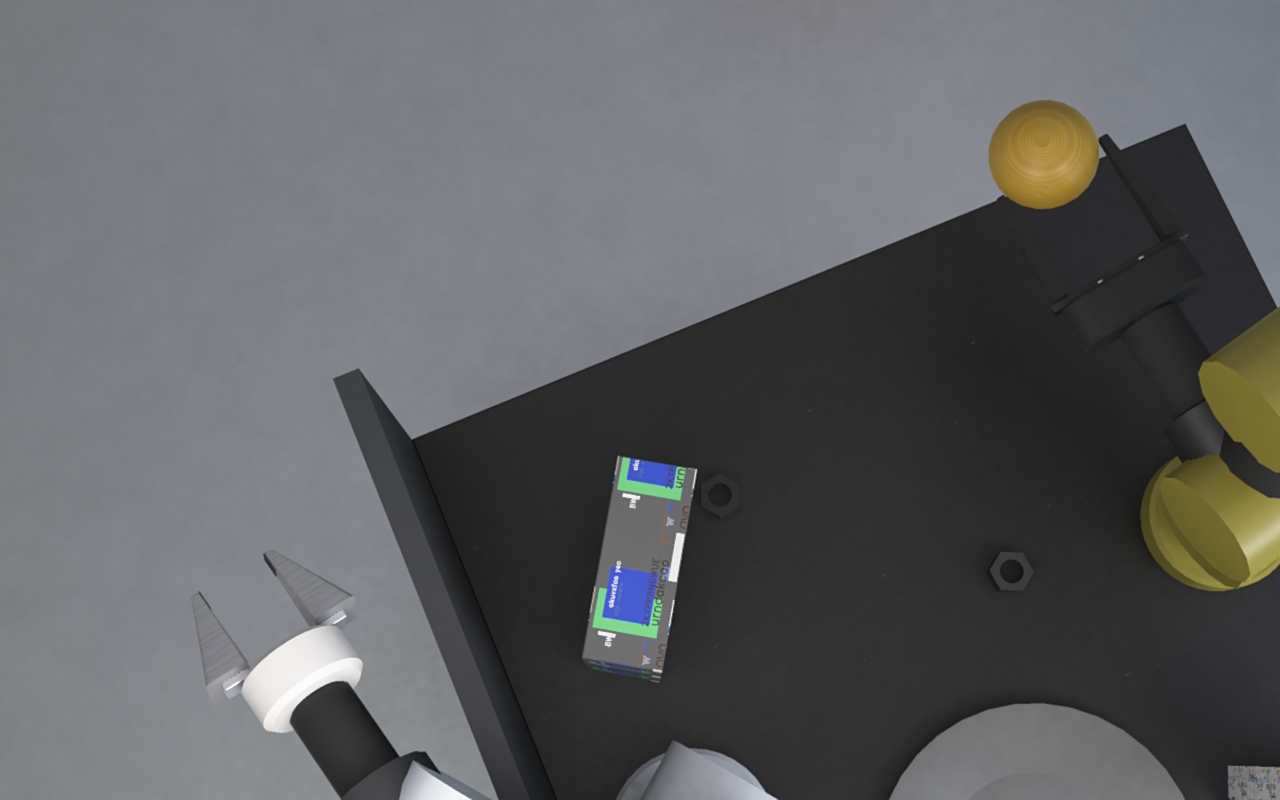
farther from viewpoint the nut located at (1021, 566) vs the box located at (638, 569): The nut
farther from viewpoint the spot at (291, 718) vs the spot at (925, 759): The spot at (925, 759)
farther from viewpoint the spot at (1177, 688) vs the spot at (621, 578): The spot at (1177, 688)
